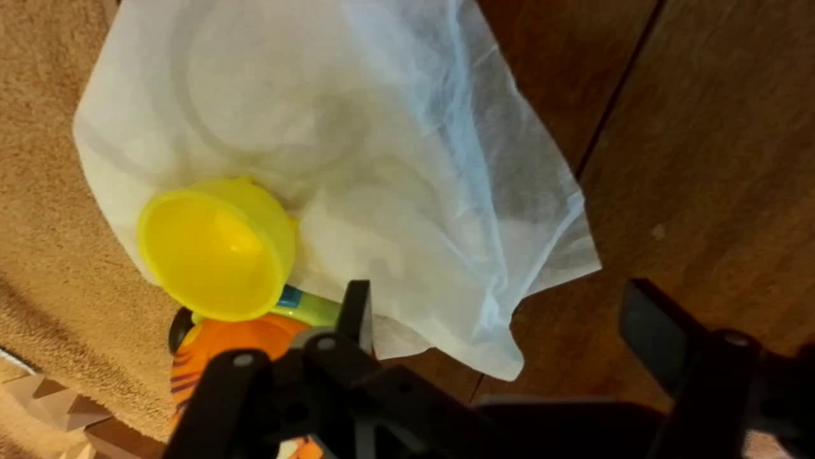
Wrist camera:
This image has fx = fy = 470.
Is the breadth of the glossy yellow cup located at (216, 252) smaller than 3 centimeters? No.
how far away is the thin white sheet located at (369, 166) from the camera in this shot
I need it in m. Approx. 0.18 meters.
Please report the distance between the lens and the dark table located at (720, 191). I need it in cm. Approx. 18 centimeters.
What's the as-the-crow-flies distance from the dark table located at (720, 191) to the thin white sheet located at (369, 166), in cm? Approx. 14 centimeters.
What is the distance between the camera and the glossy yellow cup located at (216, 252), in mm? Approx. 196 millimeters.
